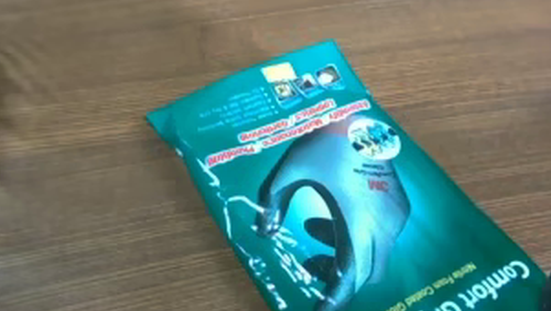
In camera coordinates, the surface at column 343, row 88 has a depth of 38.4 cm.
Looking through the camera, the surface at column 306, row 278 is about 29.9 cm away.
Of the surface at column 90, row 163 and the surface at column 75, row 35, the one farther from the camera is the surface at column 75, row 35.
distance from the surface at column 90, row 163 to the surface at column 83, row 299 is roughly 8.3 cm
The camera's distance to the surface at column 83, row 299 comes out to 29.6 cm.
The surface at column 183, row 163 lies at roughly 35.2 cm from the camera.
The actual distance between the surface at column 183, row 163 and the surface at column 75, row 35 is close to 14.0 cm.
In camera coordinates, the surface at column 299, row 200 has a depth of 32.4 cm.
